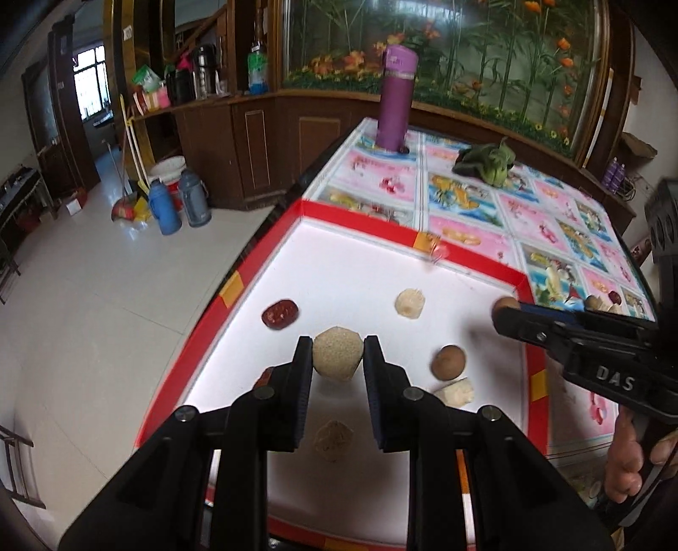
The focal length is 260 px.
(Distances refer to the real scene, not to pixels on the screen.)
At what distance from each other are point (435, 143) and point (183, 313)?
1161 mm

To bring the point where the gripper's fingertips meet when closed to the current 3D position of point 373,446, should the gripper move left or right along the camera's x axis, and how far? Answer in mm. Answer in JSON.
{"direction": "right", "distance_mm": 23}

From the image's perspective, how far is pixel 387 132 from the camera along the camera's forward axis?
44.2 centimetres

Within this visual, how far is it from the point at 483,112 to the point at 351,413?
1441 mm

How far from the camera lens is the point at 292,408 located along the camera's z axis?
0.074 meters

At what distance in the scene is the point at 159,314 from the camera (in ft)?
3.327

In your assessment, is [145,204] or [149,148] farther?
[145,204]

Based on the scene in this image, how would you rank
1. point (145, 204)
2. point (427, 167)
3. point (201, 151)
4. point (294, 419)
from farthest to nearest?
point (145, 204)
point (201, 151)
point (427, 167)
point (294, 419)

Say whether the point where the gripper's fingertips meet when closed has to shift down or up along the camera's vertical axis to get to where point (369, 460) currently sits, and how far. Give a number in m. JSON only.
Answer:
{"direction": "down", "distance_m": 0.076}

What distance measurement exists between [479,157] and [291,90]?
113.0 centimetres

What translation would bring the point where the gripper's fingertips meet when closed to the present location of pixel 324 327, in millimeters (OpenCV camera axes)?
(-8, 1, 62)

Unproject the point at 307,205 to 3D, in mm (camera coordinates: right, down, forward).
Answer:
(-29, -75, 256)

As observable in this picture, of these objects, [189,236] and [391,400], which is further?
[189,236]

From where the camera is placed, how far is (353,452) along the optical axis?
0.135 meters

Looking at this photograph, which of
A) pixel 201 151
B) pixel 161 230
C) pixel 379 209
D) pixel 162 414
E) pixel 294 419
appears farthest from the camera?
pixel 161 230

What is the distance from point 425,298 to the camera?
0.221 meters

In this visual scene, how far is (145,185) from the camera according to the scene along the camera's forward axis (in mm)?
1435

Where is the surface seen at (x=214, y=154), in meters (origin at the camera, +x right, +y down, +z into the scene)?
(-0.687, -0.706, 1.242)

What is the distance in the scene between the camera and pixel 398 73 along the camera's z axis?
345 mm

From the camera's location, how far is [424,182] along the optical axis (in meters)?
0.382

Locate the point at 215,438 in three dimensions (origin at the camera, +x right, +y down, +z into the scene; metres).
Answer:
(-0.037, 0.049, 0.063)

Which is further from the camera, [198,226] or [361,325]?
[198,226]

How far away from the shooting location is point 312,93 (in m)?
1.040

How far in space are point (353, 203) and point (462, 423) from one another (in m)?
0.289

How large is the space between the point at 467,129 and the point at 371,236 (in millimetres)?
1187

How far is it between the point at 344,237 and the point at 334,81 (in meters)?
1.212

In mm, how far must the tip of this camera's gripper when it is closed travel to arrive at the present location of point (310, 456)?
74
